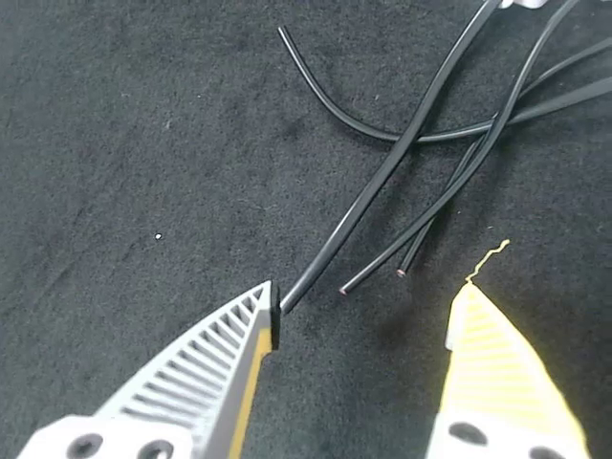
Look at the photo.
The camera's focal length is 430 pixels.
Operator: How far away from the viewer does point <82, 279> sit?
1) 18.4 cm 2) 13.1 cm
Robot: 1
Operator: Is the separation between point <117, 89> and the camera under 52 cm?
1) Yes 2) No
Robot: 1
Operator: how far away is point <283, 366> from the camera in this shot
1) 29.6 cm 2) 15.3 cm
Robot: 2
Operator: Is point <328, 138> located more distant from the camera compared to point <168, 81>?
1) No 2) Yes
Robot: 1
